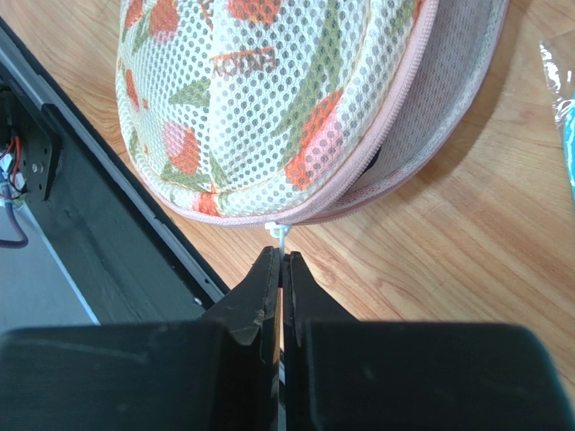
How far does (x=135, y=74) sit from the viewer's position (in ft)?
0.458

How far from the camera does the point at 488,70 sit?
0.437 ft

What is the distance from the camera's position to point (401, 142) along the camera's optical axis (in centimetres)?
12.6

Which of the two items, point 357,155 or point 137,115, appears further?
point 137,115

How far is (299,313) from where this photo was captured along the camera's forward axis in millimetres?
86

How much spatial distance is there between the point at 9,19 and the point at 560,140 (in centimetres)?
48.8

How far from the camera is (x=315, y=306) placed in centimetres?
9.1

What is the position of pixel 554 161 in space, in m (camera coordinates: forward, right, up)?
(0.126, 0.087, 0.018)

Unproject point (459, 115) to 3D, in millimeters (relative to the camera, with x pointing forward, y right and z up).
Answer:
(131, 58, 34)

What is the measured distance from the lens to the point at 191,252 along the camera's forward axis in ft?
0.841

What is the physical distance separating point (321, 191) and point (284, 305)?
1.76 inches

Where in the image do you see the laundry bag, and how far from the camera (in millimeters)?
[266,108], 123 millimeters

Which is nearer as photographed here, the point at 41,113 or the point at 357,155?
the point at 357,155

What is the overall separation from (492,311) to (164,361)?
143mm

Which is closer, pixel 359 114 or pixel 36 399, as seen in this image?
pixel 36 399

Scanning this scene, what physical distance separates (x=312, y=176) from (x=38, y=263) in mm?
410

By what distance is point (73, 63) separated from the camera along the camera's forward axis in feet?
1.034

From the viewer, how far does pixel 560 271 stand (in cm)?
12.9
